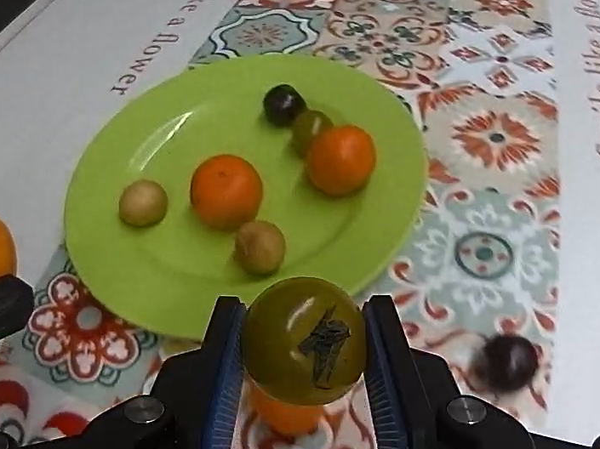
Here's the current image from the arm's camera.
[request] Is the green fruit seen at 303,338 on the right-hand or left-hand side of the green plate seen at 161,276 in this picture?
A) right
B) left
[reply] A
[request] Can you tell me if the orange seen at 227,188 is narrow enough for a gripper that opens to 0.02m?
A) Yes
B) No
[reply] B
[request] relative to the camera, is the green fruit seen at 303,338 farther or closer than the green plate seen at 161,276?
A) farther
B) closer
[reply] B
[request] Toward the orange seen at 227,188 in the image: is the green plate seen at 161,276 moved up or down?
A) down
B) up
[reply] B
